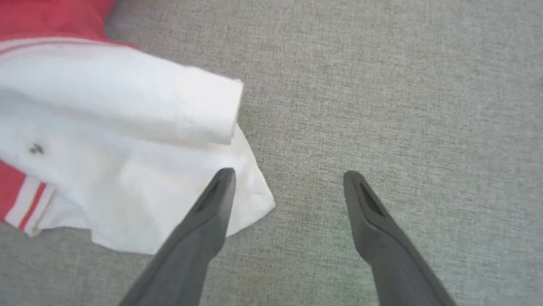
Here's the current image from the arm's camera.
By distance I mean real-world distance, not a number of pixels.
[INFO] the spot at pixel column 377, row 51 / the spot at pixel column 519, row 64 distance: 7.1 cm
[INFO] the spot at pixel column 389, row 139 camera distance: 12.0 cm
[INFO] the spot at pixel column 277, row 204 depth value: 11.8 cm
